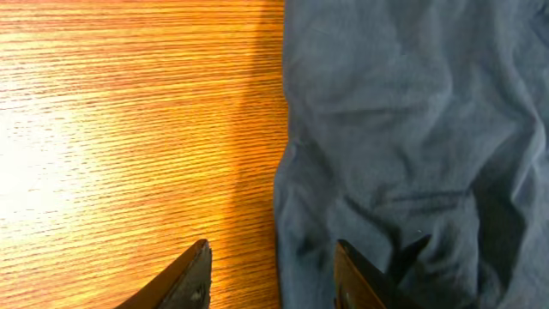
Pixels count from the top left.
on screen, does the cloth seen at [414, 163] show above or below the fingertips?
Above

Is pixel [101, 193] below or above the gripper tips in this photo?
Above

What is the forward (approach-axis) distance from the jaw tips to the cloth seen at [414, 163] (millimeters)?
86 mm

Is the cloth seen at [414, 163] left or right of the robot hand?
Right

